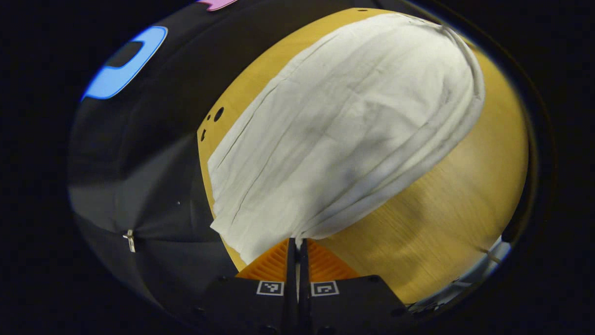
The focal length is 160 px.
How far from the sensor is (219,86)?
17.29 inches

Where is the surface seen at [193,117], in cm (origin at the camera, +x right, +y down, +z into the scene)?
(-38.7, -21.1, 46.1)

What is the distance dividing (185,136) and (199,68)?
30.6cm

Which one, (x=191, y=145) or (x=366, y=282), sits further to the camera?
(x=191, y=145)

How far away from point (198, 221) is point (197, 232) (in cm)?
5.3

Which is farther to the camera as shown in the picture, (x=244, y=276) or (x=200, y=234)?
(x=200, y=234)

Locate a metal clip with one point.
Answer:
[130, 239]

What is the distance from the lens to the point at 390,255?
97 mm

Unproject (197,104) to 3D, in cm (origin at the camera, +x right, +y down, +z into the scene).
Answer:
(-35.5, -25.6, 43.3)

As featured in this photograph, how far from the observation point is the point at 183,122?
442mm

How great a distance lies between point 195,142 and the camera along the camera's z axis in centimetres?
52.6

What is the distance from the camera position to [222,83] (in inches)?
17.18

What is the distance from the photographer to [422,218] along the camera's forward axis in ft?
0.305

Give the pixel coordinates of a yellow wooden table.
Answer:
[452, 212]

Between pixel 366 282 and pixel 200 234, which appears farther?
pixel 200 234

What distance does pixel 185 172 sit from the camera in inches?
19.56

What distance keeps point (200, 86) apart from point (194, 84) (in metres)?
0.027

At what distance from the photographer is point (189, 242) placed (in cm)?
40.9

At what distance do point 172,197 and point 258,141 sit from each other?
50.6 centimetres
